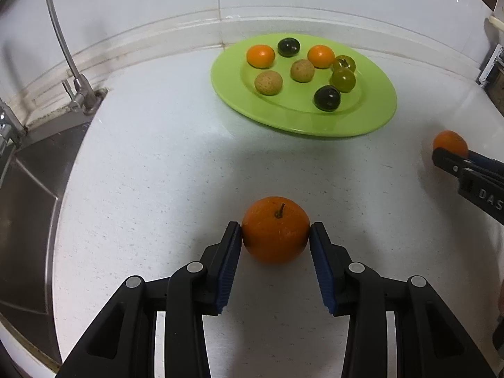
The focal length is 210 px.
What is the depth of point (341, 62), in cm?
22.6
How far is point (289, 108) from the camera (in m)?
0.199
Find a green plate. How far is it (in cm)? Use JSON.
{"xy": [365, 109], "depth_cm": 20.0}
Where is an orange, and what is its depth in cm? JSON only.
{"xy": [274, 228], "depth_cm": 10.4}
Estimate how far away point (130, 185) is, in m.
0.151
